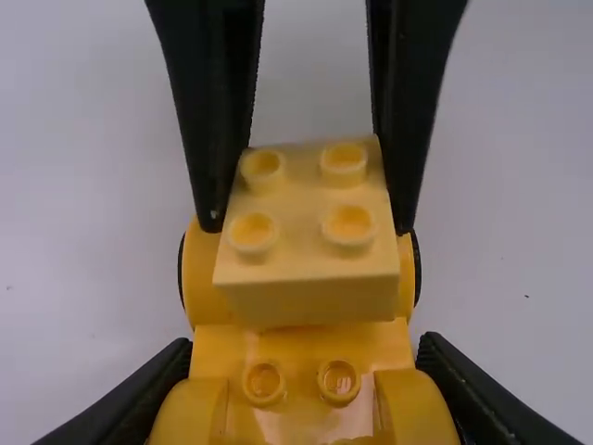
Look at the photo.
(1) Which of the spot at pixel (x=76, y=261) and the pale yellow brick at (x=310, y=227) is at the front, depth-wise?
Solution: the pale yellow brick at (x=310, y=227)
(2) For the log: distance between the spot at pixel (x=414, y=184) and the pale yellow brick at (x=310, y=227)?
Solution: 2.1 centimetres
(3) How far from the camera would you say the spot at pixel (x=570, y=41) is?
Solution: 18.3 centimetres
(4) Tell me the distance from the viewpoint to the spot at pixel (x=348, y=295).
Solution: 6.5 centimetres
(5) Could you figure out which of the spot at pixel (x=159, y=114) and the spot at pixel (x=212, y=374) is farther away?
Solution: the spot at pixel (x=159, y=114)
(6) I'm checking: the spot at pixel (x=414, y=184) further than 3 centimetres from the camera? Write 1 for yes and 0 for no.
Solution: 1
